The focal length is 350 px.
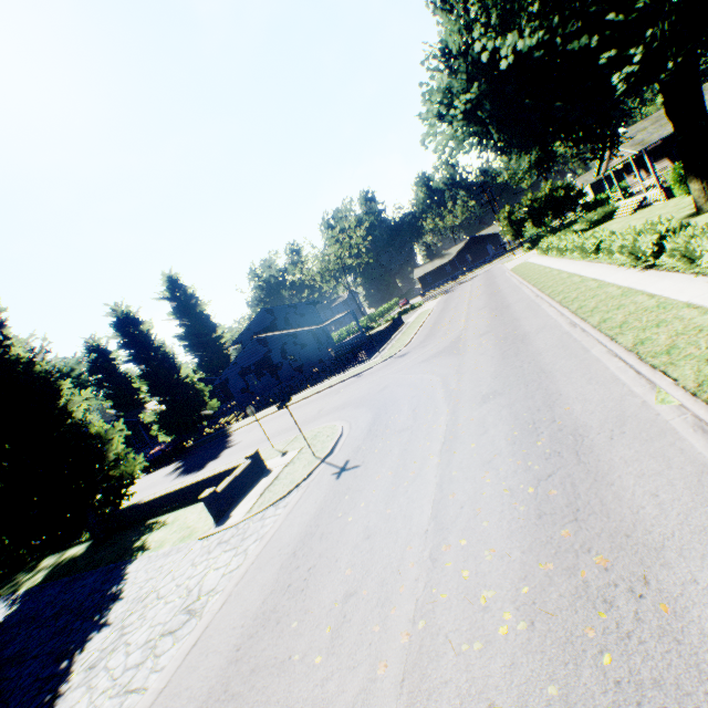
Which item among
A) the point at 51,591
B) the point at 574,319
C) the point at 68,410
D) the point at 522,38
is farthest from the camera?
the point at 68,410

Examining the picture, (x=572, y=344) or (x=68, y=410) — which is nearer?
(x=572, y=344)

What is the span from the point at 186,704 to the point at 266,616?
1435mm

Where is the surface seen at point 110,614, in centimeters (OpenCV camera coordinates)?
(-637, 680, 924)

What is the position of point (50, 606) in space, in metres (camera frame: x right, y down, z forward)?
(-10.40, 8.66, 12.12)

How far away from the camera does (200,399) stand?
116 feet

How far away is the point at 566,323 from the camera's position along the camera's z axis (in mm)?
12578

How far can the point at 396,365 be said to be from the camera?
20.9m

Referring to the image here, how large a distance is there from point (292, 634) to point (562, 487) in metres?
4.70

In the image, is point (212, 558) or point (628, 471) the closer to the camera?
point (628, 471)

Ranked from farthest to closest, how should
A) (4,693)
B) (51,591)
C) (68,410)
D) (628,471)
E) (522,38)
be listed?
(68,410), (522,38), (51,591), (4,693), (628,471)

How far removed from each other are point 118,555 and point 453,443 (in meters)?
13.7

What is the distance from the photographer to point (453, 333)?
70.1 ft

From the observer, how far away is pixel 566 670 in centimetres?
329

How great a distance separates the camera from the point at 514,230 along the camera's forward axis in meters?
49.9

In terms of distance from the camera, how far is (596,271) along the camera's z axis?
17.2 metres

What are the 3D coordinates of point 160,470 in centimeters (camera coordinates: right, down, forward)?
(-1633, 988, 2995)

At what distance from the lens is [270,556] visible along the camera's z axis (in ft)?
25.6

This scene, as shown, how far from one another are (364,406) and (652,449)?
11.3 m

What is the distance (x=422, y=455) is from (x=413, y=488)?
1.32 meters

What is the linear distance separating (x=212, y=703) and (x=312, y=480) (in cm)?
593

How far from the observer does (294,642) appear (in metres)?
5.23

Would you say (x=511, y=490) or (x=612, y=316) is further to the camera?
(x=612, y=316)
